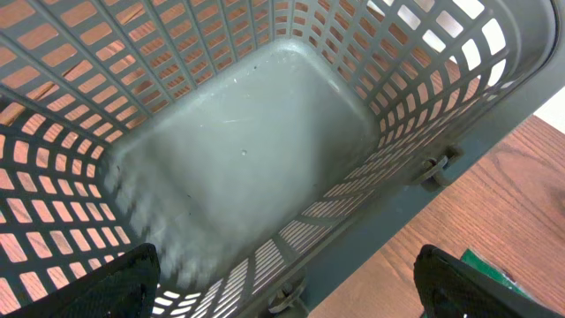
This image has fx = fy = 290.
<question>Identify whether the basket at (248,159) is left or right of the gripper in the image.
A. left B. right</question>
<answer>A. left</answer>
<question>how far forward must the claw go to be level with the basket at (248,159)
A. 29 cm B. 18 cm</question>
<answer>A. 29 cm</answer>
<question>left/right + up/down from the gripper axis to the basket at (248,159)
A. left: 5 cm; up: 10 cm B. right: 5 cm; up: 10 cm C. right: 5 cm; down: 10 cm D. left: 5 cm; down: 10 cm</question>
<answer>D. left: 5 cm; down: 10 cm</answer>
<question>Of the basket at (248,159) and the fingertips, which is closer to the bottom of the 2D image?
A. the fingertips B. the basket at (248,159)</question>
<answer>A. the fingertips</answer>
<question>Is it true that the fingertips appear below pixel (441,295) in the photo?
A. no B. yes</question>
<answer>A. no</answer>
